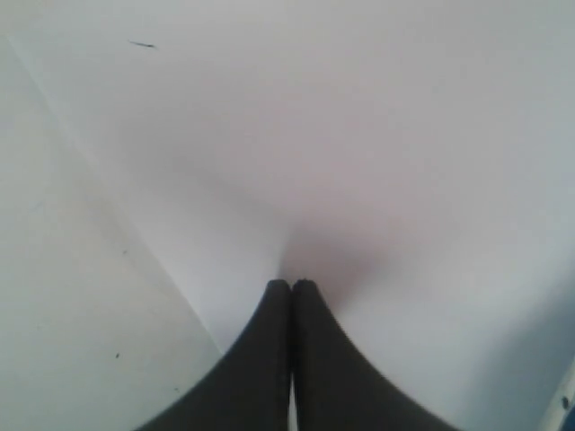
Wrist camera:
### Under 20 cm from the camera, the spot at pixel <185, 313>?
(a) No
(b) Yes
b

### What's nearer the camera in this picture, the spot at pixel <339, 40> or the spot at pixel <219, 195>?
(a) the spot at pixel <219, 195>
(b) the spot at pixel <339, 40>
a

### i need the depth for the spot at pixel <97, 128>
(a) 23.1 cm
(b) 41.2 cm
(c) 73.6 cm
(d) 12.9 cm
d

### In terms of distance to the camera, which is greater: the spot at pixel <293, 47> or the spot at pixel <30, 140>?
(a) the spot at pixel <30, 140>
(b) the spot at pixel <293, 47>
b

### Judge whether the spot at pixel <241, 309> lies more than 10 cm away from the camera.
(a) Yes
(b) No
a

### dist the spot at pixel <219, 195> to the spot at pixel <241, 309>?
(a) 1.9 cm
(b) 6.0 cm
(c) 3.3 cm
c

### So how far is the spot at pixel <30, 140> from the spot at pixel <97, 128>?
1.8 cm

